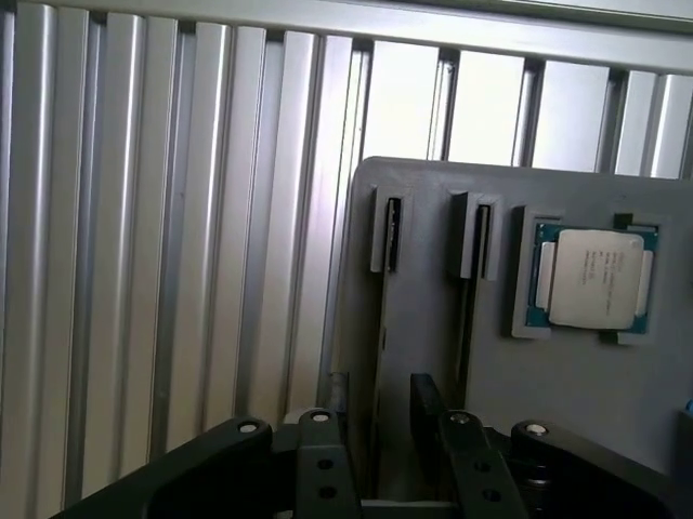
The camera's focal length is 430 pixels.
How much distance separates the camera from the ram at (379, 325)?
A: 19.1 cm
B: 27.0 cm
A
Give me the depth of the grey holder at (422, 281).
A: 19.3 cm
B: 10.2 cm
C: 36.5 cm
A
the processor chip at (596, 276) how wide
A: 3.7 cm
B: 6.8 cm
A
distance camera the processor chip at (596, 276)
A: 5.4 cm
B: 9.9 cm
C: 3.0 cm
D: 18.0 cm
D
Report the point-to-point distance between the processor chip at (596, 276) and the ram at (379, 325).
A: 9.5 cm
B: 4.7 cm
A
